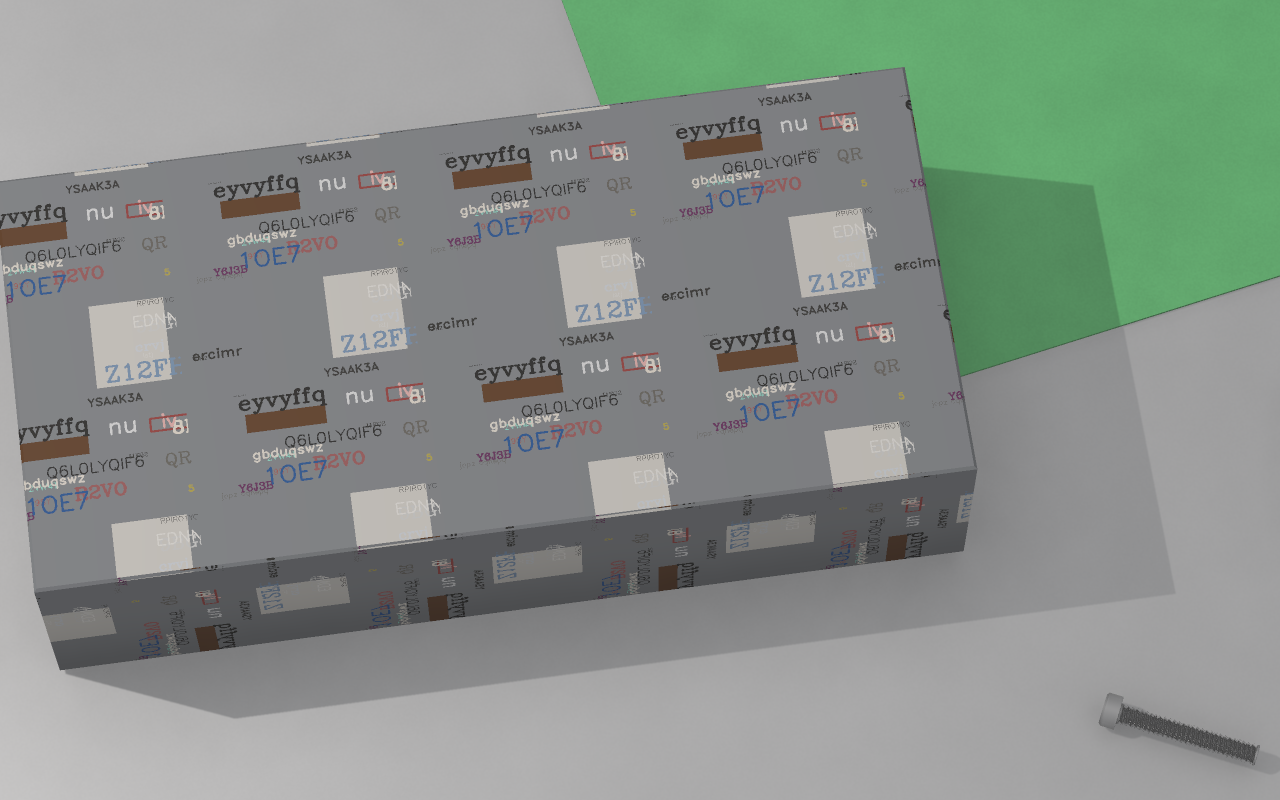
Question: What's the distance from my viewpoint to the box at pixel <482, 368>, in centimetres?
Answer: approximately 128 centimeters

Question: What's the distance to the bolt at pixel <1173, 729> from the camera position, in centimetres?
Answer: approximately 130 centimeters

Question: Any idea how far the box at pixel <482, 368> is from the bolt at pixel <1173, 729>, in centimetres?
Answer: approximately 21 centimeters

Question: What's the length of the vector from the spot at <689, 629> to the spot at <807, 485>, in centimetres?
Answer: approximately 7 centimeters

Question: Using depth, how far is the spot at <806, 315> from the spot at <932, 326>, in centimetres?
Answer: approximately 3 centimeters

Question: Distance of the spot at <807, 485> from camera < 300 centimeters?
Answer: yes

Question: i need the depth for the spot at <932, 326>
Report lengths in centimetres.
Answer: approximately 128 centimeters

